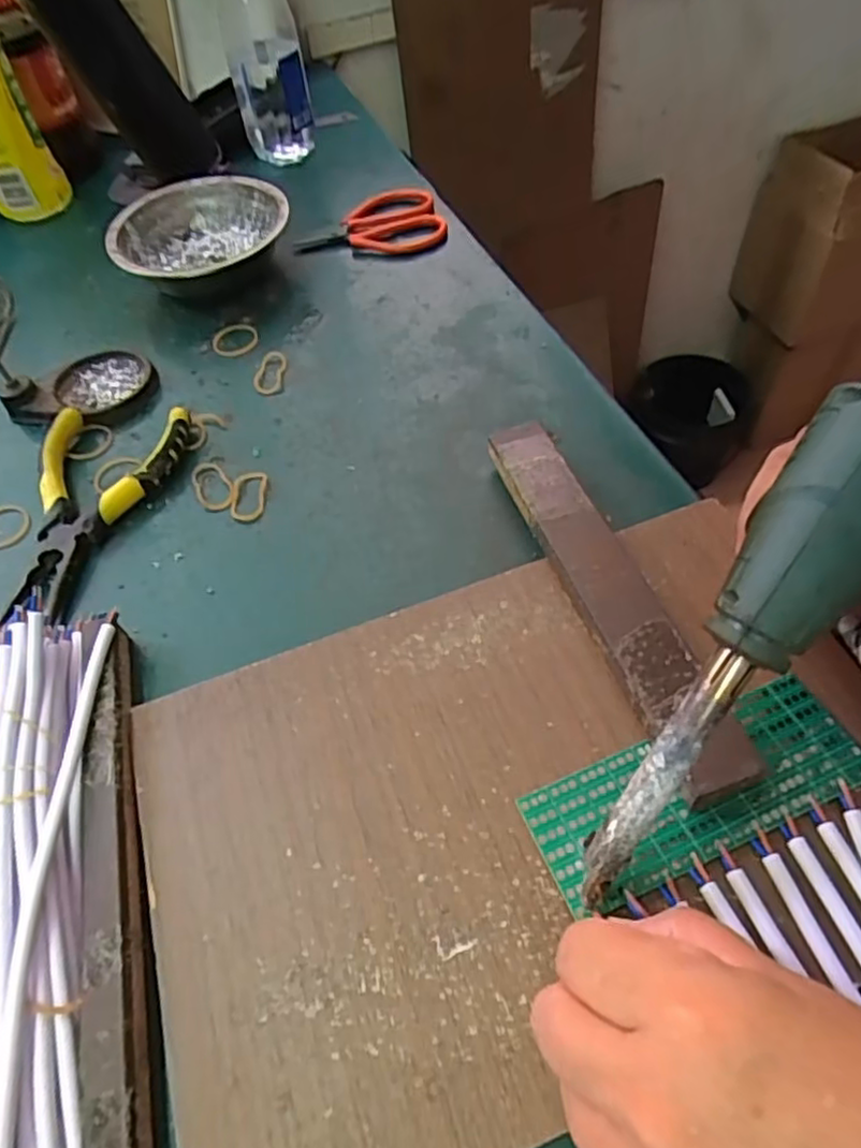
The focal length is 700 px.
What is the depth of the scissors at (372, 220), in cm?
54.2
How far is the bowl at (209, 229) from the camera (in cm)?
52.2
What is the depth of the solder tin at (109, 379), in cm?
46.5
